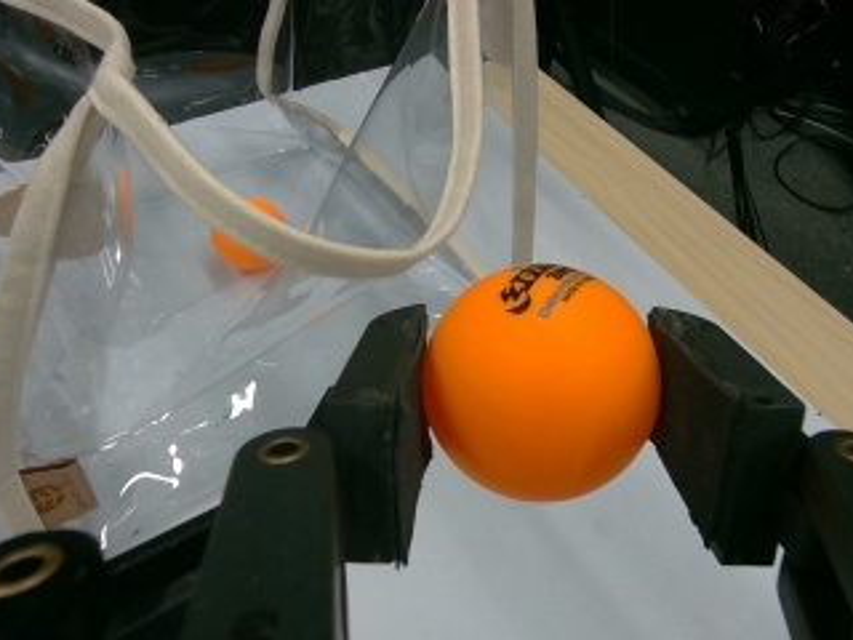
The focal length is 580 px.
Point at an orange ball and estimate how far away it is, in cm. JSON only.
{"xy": [539, 358], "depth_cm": 8.3}
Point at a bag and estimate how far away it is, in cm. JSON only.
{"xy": [139, 353], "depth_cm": 29.7}
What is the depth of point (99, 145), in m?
0.143
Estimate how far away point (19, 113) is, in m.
0.305
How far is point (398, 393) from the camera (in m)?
0.074
